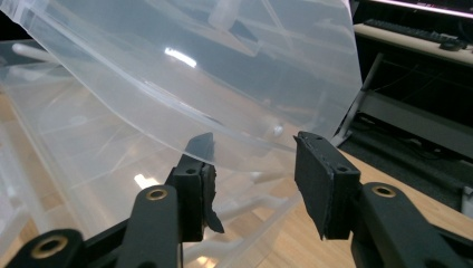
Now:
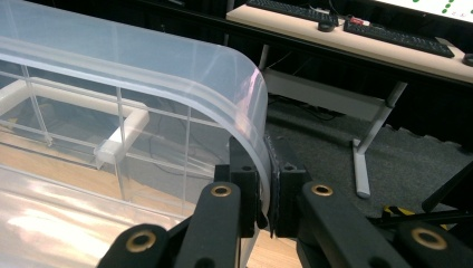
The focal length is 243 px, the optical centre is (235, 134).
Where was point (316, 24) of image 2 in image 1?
[438, 44]
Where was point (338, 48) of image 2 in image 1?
[461, 62]
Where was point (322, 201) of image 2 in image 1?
on the gripper
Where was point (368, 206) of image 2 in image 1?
out of view
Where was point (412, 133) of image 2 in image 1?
out of view
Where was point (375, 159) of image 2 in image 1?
out of view
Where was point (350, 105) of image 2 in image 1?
[467, 143]
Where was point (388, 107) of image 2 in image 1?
out of view
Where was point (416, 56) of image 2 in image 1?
out of view
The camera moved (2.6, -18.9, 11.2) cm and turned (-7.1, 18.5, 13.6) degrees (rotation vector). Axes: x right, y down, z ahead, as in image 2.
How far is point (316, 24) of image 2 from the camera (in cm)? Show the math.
Same point in image 1: (438, 44)
Lens distortion: small
With the camera's turn undone = (438, 44) rotated by (7.1, -18.5, -13.6) degrees = (313, -5)
Parallax in y = -5 - 24 = -29 px
Pixels from centre = -5 - 134 = -139 px
Depth = (focal length * move down - pixels from centre * move ahead) / parallax = (243 * (-18.9) - (-139) * 11.2) / (-29) = (-4592.7 - (-1556.8)) / (-29) = -3035.9 / (-29) = 104.7 cm
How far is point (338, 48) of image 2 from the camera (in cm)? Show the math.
Same point in image 1: (461, 62)
Lens distortion: small
With the camera's turn undone = (461, 62) rotated by (7.1, -18.5, -13.6) degrees = (332, 9)
Parallax in y = 9 - 48 = -39 px
Pixels from centre = 9 - 134 = -125 px
Depth = (focal length * move down - pixels from centre * move ahead) / parallax = (243 * (-18.9) - (-125) * 11.2) / (-39) = (-4592.7 - (-1400)) / (-39) = -3192.7 / (-39) = 81.9 cm
